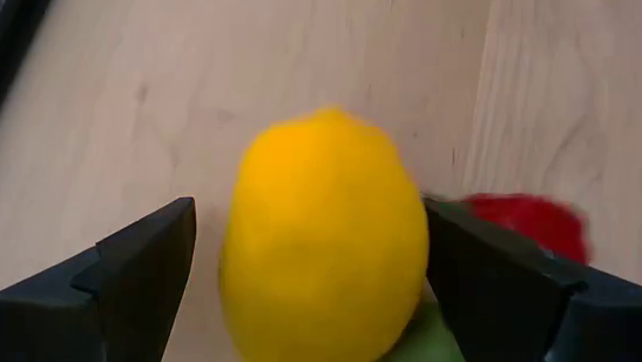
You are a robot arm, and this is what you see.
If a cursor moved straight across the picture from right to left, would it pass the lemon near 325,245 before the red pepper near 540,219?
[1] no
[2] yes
1
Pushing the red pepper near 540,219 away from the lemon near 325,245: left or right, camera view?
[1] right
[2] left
1
